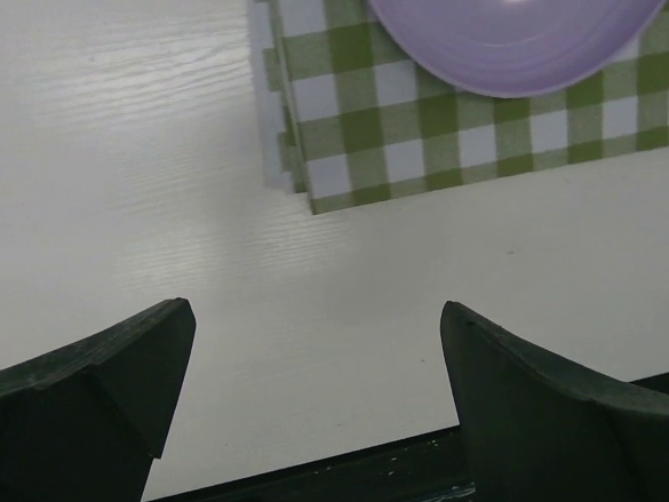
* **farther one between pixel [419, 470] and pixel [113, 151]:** pixel [419, 470]
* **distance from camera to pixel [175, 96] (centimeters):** 26.0
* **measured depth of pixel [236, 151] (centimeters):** 27.5
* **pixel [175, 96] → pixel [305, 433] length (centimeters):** 26.1
